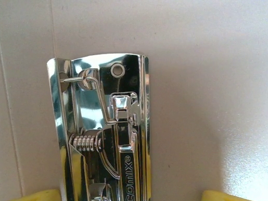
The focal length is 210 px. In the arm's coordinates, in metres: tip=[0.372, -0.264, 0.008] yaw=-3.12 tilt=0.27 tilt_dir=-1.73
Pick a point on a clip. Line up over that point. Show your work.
Clip: at (105, 155)
Spot straight below the gripper: (130, 200)
Offset right in the picture ≈ -0.011 m
Offset up in the picture ≈ 0.022 m
Picture right, in the arm's axes = (cos(yaw), sin(yaw)) = (cos(-3.12), sin(-3.12)) = (-1.000, -0.022)
Picture up, in the arm's axes = (-sin(yaw), cos(yaw)) = (0.022, -1.000)
Move = offset right · picture right + offset up · picture up = -0.011 · (-1.000, -0.022) + 0.022 · (0.022, -1.000) = (0.011, -0.022) m
Goal = tip + move = (0.372, -0.264) + (0.011, -0.022) = (0.383, -0.286) m
Distance to move = √(0.011² + (-0.022)²) = 0.025 m
Lined up to begin with (within 0.02 m)? 0.025 ≥ 0.02, so no
